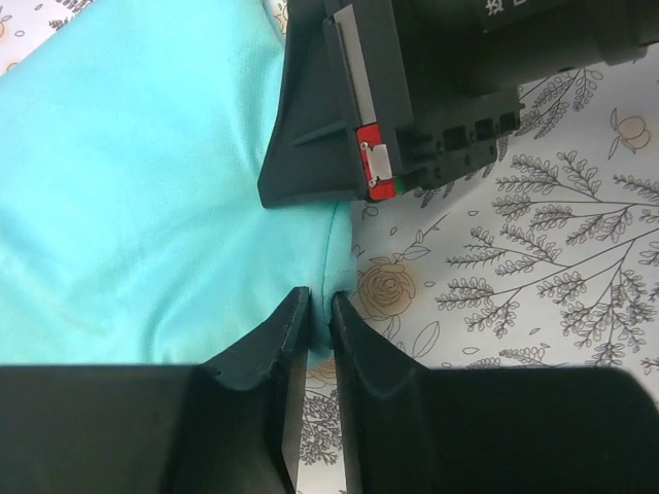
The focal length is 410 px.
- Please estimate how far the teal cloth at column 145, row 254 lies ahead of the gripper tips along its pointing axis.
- 1.6 inches.
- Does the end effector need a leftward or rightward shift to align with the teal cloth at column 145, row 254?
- Left.
